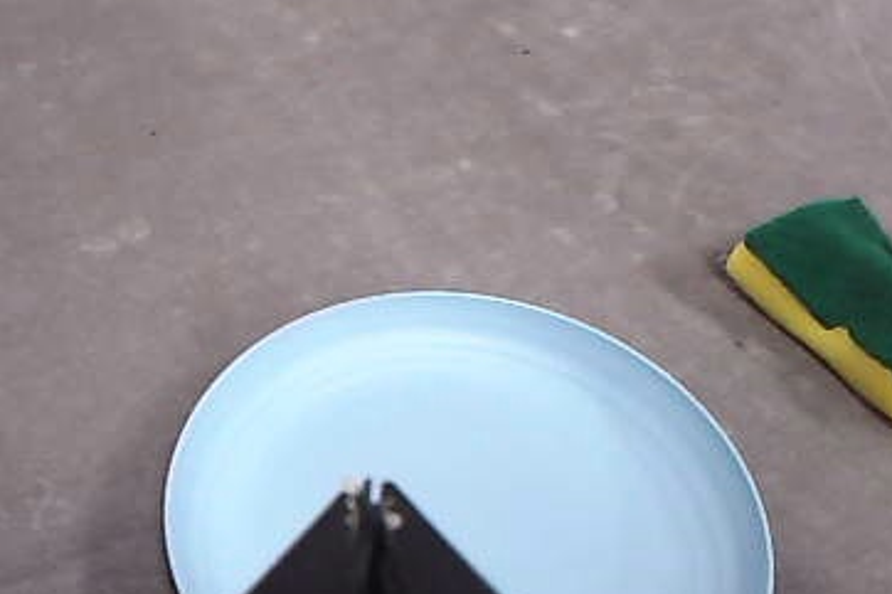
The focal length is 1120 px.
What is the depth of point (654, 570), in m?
0.385
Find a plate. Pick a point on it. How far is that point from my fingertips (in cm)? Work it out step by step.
Where the fingertips would meet: pixel (370, 521), depth ≈ 13.3 cm
Plate: pixel (491, 405), depth ≈ 43.6 cm
Ahead = object depth - fingertip depth = 43.6 - 13.3 = 30.3 cm
Right of the fingertips ≈ 4.7 cm
Down from the fingertips ≈ 1.6 cm
Distance = sqrt(ahead^2 + right^2 + down^2) = sqrt(30.3^2 + 4.7^2 + 1.6^2) = 30.7 cm
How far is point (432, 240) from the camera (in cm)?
52.1
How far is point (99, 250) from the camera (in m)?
0.494
